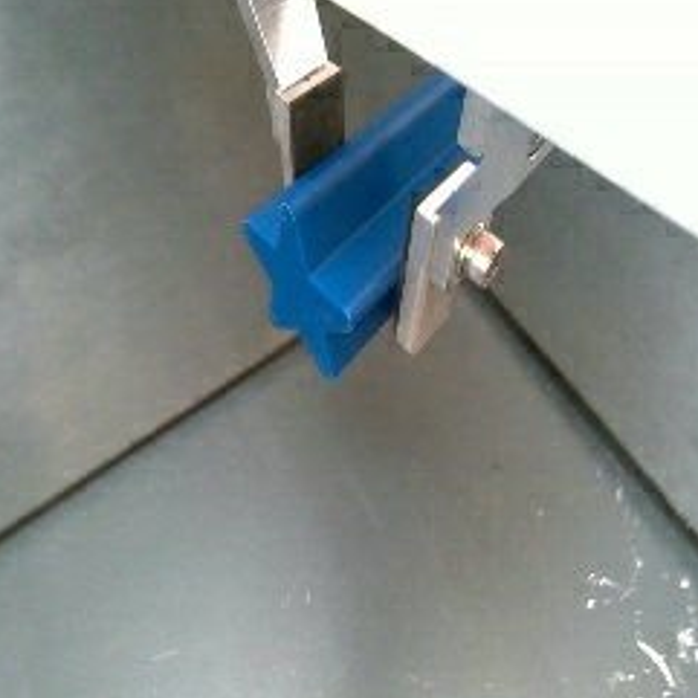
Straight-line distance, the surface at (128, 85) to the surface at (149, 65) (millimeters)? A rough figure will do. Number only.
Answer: 11
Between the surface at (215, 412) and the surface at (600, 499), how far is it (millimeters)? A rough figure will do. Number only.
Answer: 182
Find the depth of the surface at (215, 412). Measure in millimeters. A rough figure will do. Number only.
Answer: 224
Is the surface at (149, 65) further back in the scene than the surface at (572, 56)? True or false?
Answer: True
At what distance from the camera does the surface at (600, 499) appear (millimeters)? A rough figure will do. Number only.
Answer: 204
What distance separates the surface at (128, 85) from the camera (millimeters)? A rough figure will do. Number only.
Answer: 192
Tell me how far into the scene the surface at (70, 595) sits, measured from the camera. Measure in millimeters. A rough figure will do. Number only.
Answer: 183
